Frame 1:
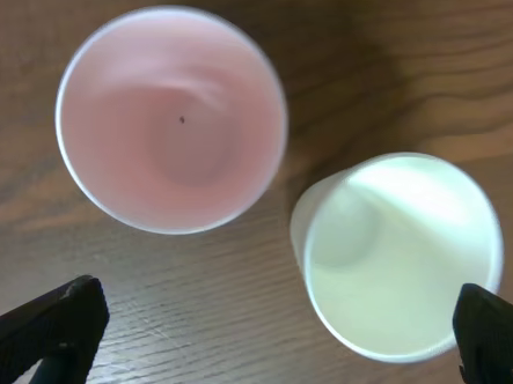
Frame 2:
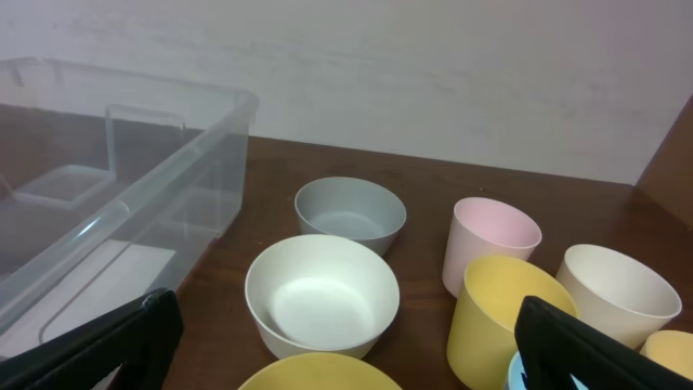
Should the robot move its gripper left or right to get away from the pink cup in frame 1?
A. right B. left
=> A
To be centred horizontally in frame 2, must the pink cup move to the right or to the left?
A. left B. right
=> A
